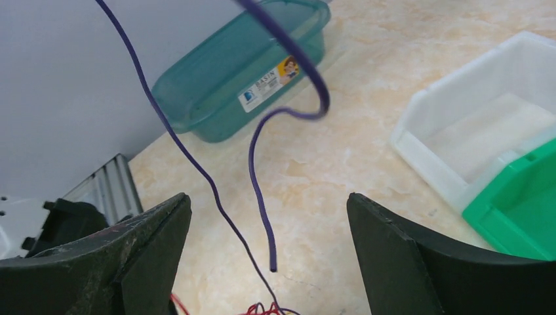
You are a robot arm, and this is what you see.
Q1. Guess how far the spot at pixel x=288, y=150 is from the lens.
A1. approx. 0.453 metres

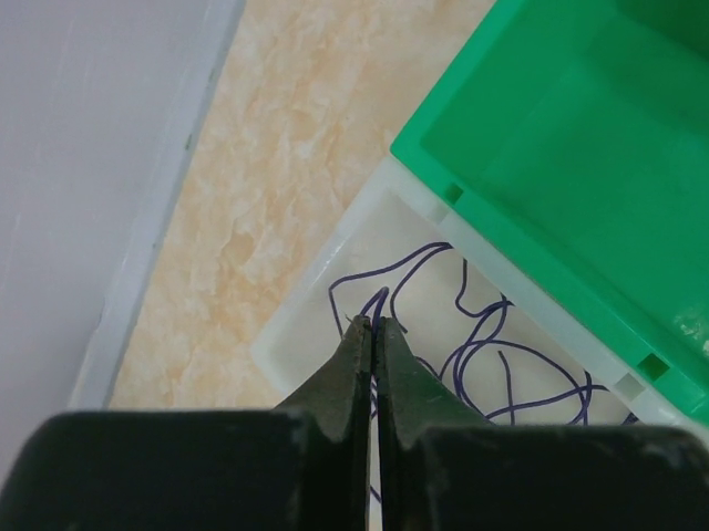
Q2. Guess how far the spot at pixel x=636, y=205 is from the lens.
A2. approx. 0.212 metres

